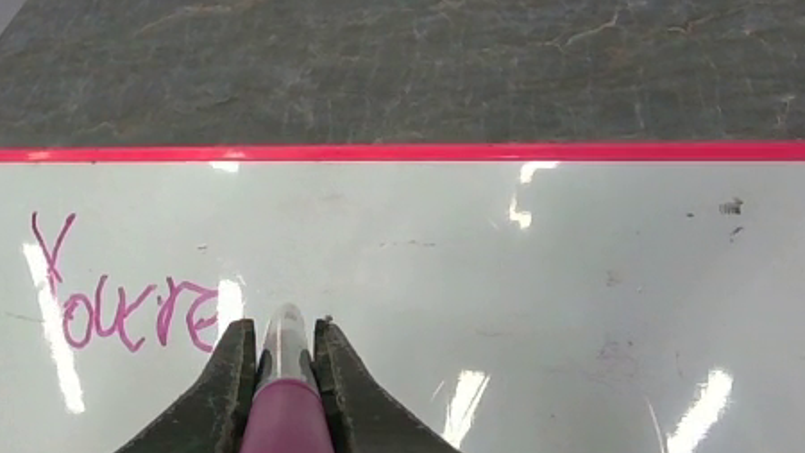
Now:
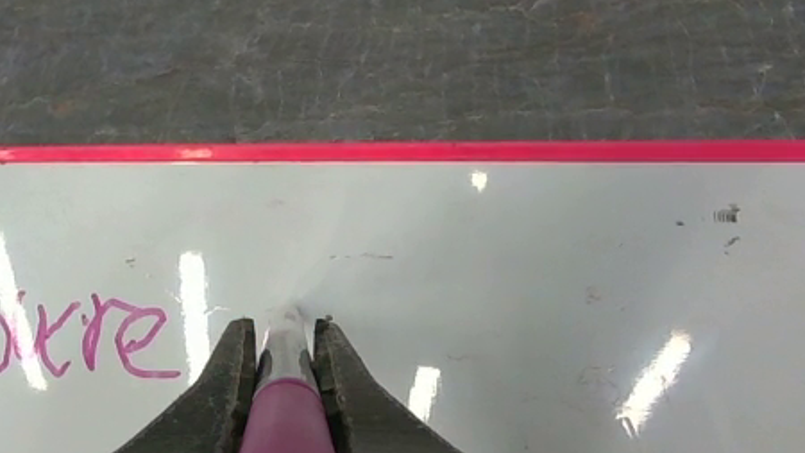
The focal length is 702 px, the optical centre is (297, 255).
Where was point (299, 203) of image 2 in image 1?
[353, 196]
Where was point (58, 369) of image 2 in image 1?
[133, 345]
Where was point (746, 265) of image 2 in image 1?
[748, 251]
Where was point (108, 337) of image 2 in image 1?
[180, 316]
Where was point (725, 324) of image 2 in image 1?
[730, 304]
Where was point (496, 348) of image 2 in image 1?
[525, 325]
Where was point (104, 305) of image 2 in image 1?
[178, 287]
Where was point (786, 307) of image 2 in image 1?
[784, 288]
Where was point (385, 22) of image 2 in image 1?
[428, 56]
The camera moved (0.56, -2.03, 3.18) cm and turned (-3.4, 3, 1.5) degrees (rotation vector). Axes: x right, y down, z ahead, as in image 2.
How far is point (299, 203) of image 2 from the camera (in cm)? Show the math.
In image 1: (353, 196)
Lens distortion: small
Without the rotation = (353, 196) rotated by (3.4, -3, -1.5) degrees = (314, 153)
Disparity in y = 153 − 203 = -50 px
Pixels from centre = 153 − 255 = -102 px
Depth = (focal length × move down − pixels from centre × move ahead) / disparity = (702 × (-2.03) − (-102) × 3.18) / (-50) = (-1425.06 − (-324.36)) / (-50) = -1100.7 / (-50) = 22.0 cm
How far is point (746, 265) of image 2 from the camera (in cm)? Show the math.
In image 1: (748, 251)
Lens distortion: small
Without the rotation = (748, 251) rotated by (3.4, -3, -1.5) degrees = (698, 199)
Disparity in y = 199 − 265 = -66 px
Pixels from centre = 199 − 255 = -56 px
Depth = (focal length × move down − pixels from centre × move ahead) / disparity = (702 × (-2.03) − (-56) × 3.18) / (-66) = (-1425.06 − (-178.08)) / (-66) = -1246.98 / (-66) = 18.9 cm
